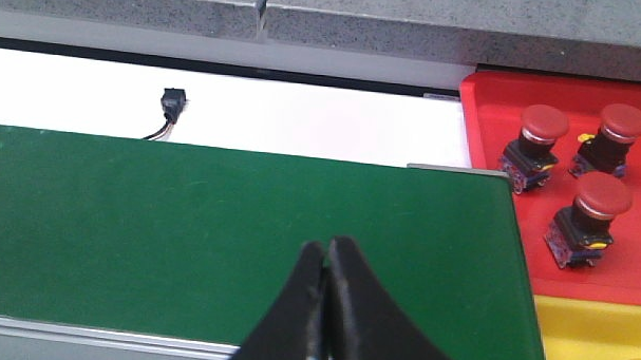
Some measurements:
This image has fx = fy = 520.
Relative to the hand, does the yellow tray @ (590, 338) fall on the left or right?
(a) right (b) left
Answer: a
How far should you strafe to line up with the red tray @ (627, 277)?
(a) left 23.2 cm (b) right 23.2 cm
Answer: b
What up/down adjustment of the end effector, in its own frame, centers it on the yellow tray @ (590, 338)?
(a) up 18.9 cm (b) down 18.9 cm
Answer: b
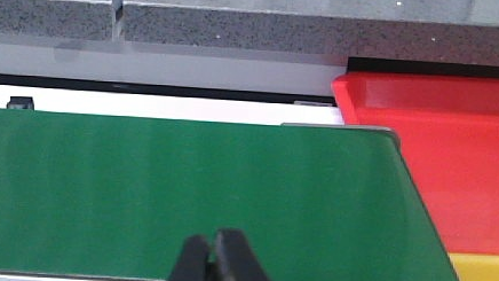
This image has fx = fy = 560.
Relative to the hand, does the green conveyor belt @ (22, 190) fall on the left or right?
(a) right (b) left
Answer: b
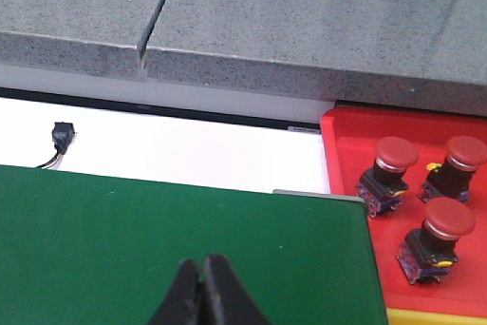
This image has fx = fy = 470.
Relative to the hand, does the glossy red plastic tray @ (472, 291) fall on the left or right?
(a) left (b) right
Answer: b
